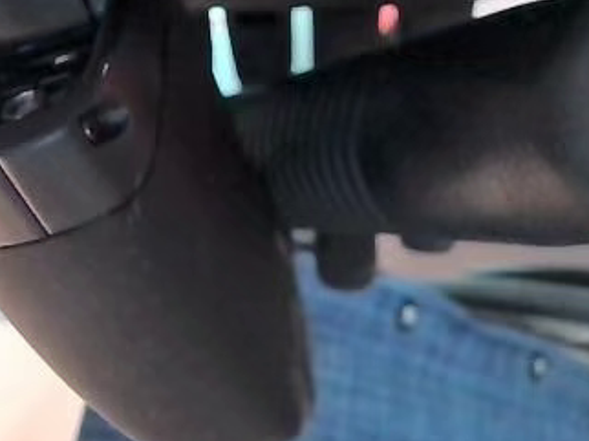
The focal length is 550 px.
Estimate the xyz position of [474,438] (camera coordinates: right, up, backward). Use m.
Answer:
(0.075, -0.091, -0.241)

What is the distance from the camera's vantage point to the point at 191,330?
69mm

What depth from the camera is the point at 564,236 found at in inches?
2.88

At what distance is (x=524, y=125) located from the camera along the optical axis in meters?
0.07

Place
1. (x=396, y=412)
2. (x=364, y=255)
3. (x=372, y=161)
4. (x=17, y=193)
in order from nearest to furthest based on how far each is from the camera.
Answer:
(x=17, y=193) → (x=372, y=161) → (x=364, y=255) → (x=396, y=412)

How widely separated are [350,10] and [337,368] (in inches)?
5.47

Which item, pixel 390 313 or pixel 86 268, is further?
pixel 390 313

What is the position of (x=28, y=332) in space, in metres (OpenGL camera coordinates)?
(-0.034, -0.014, -0.069)

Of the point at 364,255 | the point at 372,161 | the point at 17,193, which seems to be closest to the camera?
the point at 17,193

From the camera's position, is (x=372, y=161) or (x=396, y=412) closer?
(x=372, y=161)

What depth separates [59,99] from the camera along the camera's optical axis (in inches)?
2.05

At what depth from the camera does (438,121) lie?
0.07 m

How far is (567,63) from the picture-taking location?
0.212ft

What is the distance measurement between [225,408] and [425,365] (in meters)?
0.16

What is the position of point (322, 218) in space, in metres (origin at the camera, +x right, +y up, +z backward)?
(0.004, 0.000, -0.081)

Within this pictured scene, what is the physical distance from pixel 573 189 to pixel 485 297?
195 millimetres

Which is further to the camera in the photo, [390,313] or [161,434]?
[390,313]

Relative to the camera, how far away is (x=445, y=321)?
23.6 cm

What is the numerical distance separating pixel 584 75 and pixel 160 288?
5.5 centimetres

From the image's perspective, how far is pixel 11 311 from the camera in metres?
0.07

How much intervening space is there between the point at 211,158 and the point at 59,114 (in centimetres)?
1.9

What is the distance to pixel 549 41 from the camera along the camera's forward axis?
0.07 meters
